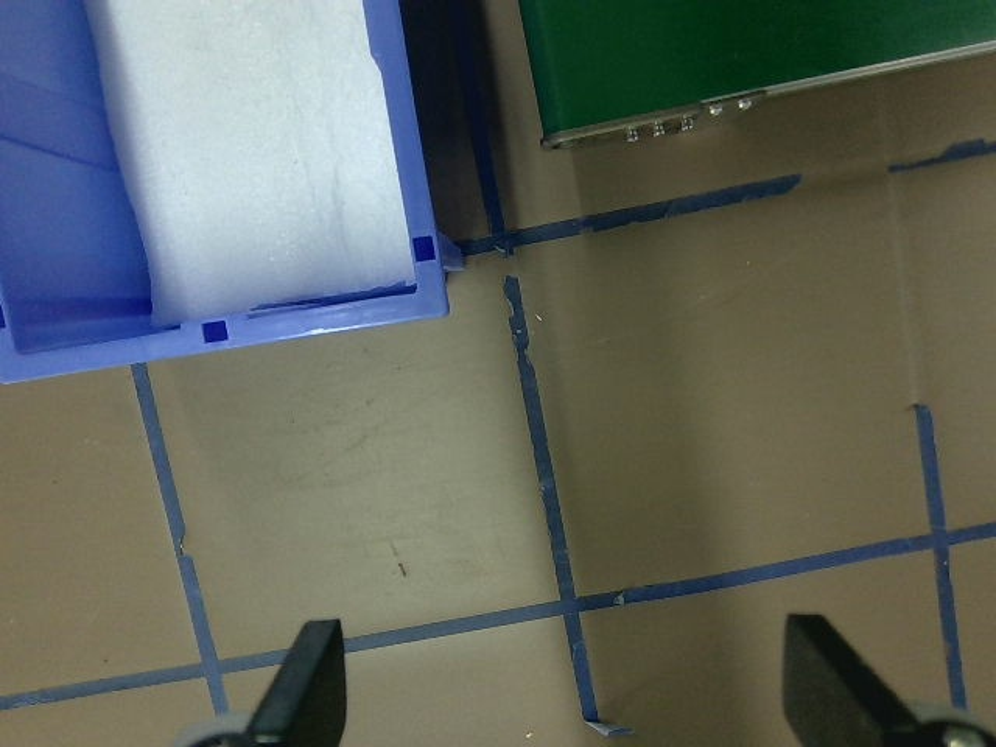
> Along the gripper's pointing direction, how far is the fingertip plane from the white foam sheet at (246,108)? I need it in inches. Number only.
10.4
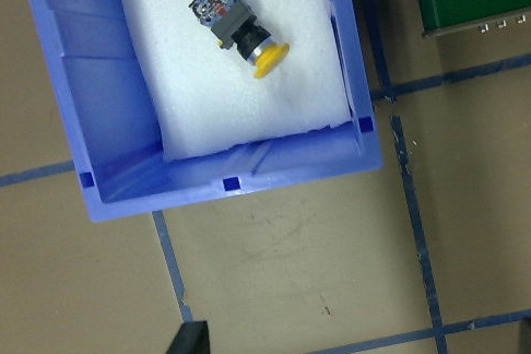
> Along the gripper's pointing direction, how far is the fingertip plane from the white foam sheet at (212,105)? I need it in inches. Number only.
11.2
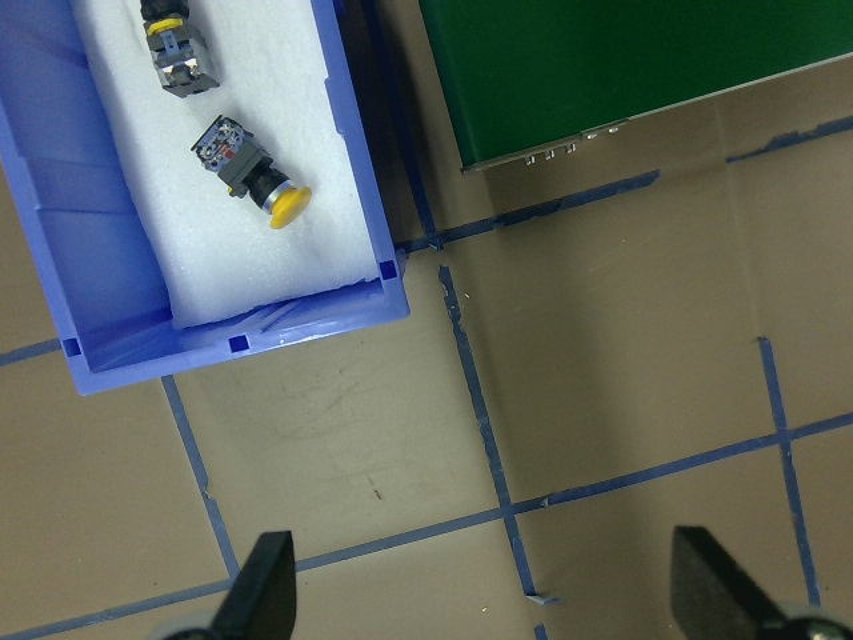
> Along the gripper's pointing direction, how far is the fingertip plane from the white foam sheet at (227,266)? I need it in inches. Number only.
12.1
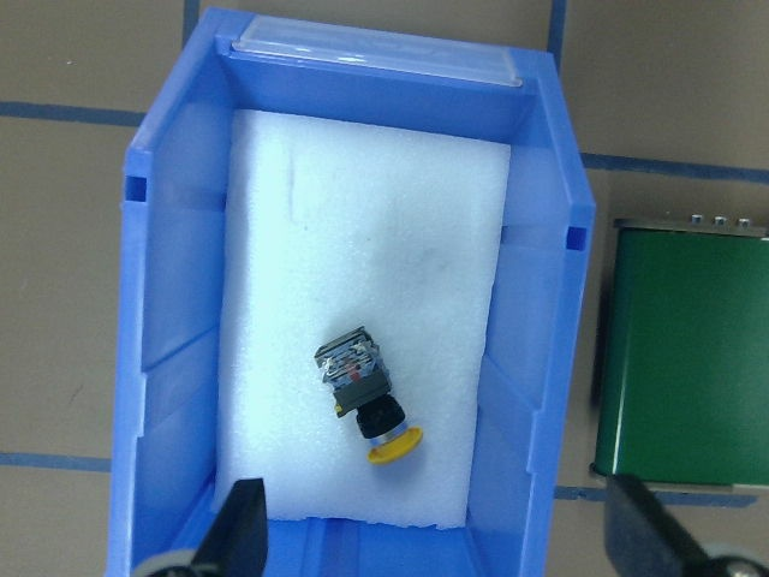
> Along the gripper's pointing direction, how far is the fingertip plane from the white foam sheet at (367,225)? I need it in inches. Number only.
7.8
